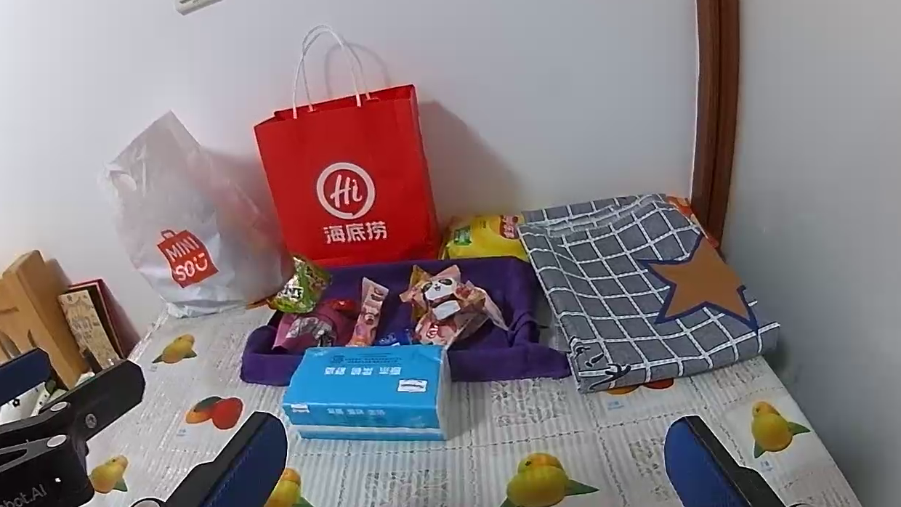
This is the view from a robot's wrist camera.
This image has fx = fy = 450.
### closer one? the grey checked fabric at x=586, y=251 / the blue tissue pack
blue tissue pack

### Can I get the width of the blue tissue pack, in millimeters?
91

### Give me the depth of the purple cloth bin. In millimeters, please.
462

